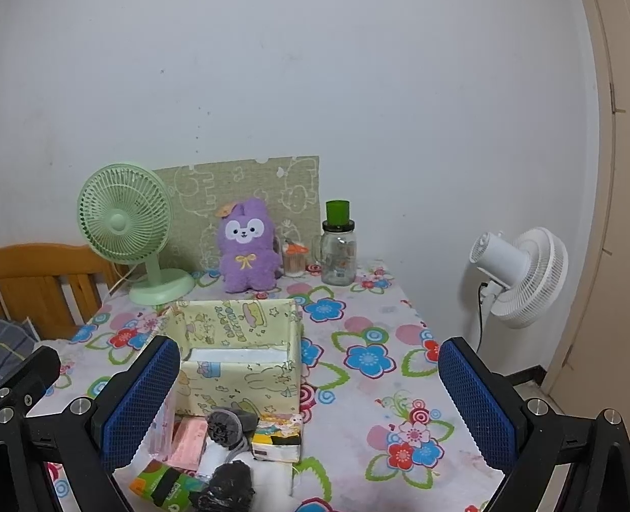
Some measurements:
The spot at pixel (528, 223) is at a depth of 87 cm.
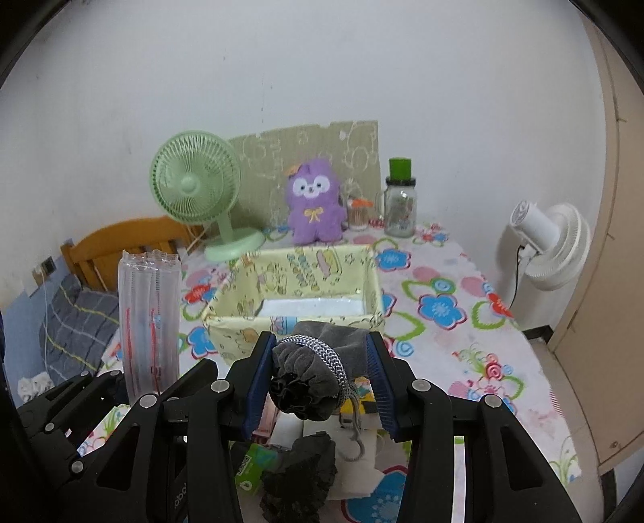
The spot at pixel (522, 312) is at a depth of 91 cm.
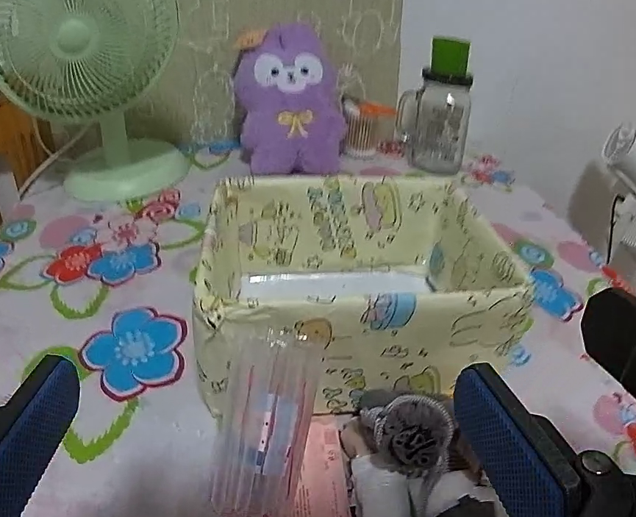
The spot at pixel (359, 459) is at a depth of 25 cm.
